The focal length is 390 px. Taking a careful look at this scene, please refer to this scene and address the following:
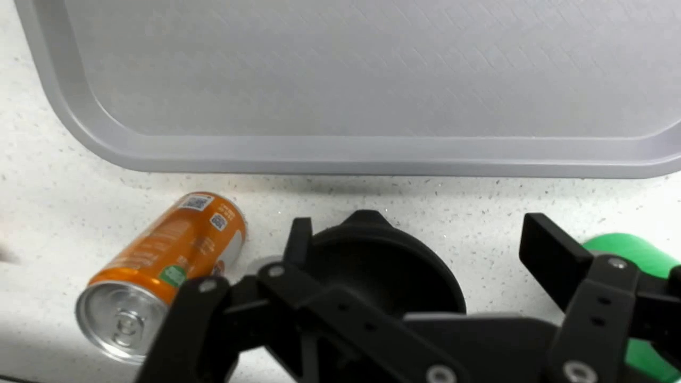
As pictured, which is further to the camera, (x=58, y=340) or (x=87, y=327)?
(x=58, y=340)

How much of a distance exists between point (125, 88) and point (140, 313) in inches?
5.70

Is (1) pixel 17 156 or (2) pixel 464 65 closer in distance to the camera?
(2) pixel 464 65

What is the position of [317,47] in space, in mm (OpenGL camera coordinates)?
(-16, 83, -230)

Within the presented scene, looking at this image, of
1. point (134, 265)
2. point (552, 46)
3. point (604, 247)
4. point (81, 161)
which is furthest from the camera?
point (81, 161)

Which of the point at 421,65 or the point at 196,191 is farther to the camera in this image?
the point at 196,191

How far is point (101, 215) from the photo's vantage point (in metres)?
0.30

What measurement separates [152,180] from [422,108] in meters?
0.20

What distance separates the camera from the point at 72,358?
0.36 m

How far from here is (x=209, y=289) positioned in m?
0.10

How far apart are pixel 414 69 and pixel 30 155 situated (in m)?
0.28

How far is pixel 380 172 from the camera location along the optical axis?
24.3 cm

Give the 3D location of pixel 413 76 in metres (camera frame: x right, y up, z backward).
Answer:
(0.041, 0.066, -0.232)

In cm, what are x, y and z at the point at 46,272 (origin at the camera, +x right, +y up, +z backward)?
(-24.9, -7.1, -32.4)

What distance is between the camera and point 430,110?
24.0cm

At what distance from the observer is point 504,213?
0.871 ft

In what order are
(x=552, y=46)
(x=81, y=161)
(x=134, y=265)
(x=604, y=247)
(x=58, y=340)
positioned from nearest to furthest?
(x=134, y=265) → (x=552, y=46) → (x=604, y=247) → (x=81, y=161) → (x=58, y=340)

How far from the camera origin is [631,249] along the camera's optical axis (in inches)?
9.25

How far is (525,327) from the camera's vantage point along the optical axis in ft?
0.29

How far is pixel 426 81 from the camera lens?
0.763ft

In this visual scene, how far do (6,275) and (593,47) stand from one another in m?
0.47

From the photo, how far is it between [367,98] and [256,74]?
0.07 meters

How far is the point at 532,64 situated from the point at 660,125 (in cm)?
8.7
